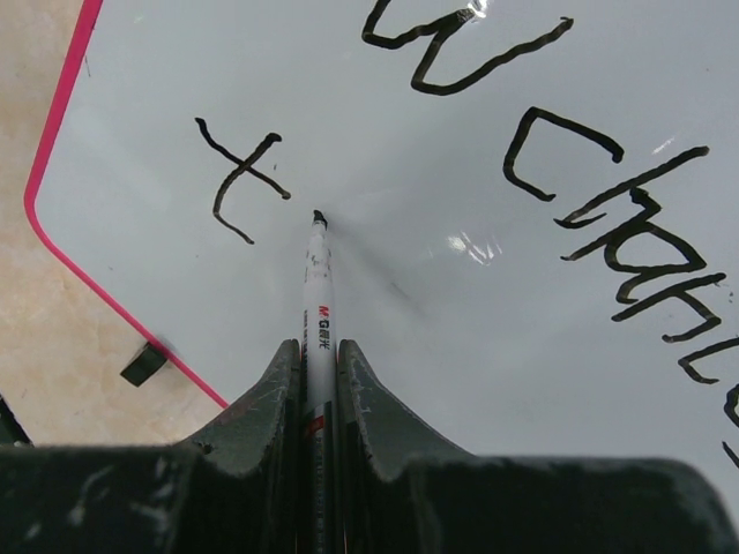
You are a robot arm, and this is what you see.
Q: How far is the slim white marker pen at (316, 277) from where the picture was taken? Report lengths in cm.
A: 15.3
Q: depth of the spot at pixel (189, 521)
Report lengths in cm.
A: 2.9
Q: Camera-to-spot at pixel (500, 256) range? Report lengths in cm.
A: 16.5
